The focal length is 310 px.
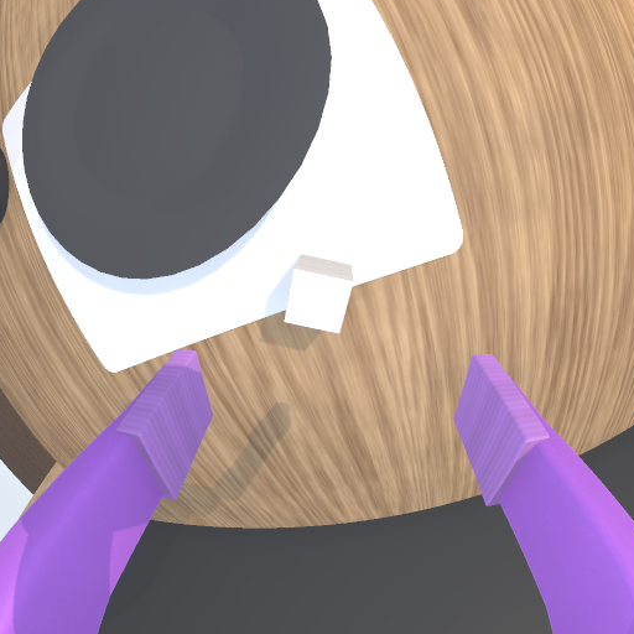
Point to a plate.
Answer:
(173, 114)

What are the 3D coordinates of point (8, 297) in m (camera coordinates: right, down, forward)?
(-0.355, -0.022, 0.225)

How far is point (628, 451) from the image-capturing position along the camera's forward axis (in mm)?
247

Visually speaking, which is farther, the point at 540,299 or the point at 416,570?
the point at 416,570

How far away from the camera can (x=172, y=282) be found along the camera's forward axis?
0.202 meters

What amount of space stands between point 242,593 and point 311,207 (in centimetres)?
47.1

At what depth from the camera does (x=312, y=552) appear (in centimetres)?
33.5

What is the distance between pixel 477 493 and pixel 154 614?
1.655 ft

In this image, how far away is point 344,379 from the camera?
0.754 feet

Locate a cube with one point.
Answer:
(318, 294)

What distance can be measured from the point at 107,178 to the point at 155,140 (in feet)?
0.158

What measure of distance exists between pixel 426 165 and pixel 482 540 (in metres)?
0.407

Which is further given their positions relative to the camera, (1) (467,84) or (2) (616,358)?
(2) (616,358)

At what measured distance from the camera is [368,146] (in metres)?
0.156

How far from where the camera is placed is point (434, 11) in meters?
0.111

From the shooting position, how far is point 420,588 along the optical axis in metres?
0.245

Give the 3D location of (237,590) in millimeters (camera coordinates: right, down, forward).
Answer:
(-114, 380, 298)

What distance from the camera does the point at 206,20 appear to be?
11.7cm
